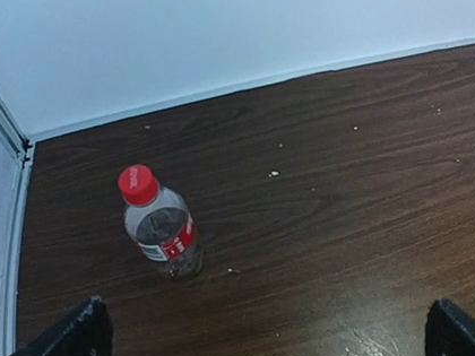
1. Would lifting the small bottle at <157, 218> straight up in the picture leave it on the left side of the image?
yes
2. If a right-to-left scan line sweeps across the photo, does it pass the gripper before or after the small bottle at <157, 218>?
before
